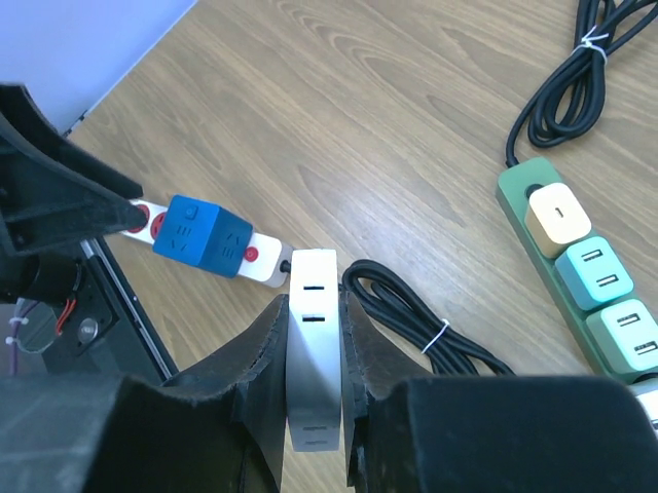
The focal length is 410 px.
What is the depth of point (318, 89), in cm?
47.7
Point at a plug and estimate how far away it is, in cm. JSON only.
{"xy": [592, 272], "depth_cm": 25.6}
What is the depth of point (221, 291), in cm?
44.3
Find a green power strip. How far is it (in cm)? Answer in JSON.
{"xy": [536, 174], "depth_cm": 33.6}
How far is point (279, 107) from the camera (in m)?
0.490
